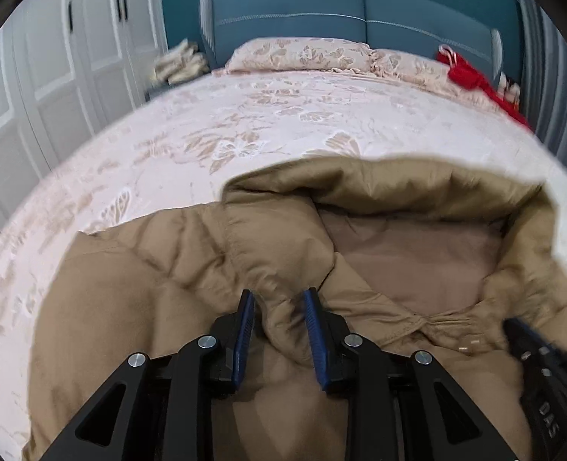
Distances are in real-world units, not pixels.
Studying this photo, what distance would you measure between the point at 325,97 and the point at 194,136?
31.7 cm

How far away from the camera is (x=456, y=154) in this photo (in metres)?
0.285

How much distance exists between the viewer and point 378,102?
0.458 m

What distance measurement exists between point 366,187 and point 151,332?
0.144 m

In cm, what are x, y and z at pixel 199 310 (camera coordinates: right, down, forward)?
(-4.1, 3.9, 10.7)

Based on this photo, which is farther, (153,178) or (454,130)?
(454,130)

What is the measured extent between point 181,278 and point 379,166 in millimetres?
140

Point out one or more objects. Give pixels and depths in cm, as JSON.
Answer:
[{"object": "jacket", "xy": [186, 273], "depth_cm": 12.6}, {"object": "bed", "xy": [201, 136], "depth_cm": 32.9}]

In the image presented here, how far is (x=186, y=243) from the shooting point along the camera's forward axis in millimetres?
140

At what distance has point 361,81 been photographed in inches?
26.48

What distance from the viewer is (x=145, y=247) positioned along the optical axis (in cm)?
13.8

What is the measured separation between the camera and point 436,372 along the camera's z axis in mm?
52

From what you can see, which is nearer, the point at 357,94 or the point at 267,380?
the point at 267,380

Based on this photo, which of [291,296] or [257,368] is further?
[291,296]

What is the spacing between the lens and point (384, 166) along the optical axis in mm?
141

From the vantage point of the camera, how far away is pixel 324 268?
0.403ft

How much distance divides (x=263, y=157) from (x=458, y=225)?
217 millimetres

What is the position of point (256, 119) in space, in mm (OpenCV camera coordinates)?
(-44, -188, 366)
